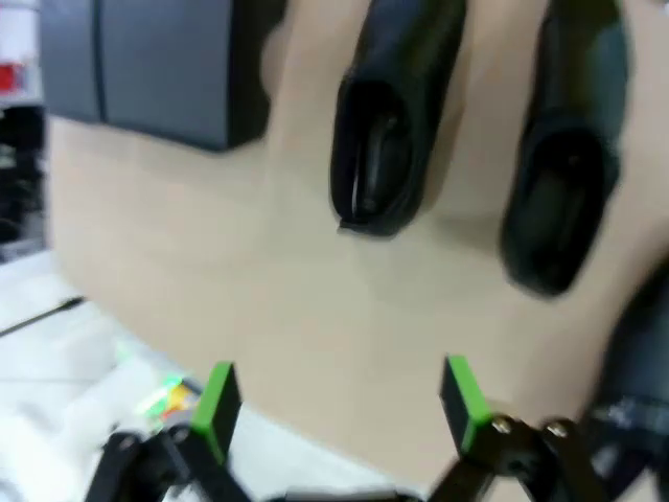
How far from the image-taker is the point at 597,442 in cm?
24.9

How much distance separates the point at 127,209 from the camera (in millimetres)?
510

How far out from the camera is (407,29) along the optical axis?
0.232m

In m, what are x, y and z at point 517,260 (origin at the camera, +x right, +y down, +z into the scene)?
(0.122, 0.002, 0.233)

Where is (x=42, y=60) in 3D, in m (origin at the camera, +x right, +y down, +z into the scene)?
(-0.467, -0.317, 0.413)

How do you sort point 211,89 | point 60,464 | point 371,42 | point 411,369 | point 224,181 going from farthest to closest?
point 60,464, point 224,181, point 411,369, point 211,89, point 371,42

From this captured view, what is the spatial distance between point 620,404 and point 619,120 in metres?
0.226

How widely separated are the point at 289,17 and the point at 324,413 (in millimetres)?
462

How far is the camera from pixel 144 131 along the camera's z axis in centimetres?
37.5

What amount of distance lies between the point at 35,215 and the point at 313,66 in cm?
313.9

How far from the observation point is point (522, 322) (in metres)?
0.325

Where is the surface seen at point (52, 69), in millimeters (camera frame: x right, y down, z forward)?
(-429, -287, 410)

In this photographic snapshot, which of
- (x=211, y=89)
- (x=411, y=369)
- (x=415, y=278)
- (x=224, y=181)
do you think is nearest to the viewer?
(x=211, y=89)

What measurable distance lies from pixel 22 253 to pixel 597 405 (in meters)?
3.231

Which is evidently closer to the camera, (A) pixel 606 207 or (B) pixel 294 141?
(A) pixel 606 207

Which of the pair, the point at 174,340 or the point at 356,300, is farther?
the point at 174,340

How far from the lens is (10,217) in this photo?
218.4cm

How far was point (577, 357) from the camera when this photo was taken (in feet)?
1.011

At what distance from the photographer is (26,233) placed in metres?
2.276

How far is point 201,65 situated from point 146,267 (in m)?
0.330

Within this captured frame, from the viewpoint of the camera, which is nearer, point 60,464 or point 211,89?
point 211,89

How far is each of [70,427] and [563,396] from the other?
834mm

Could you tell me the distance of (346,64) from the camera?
330 millimetres
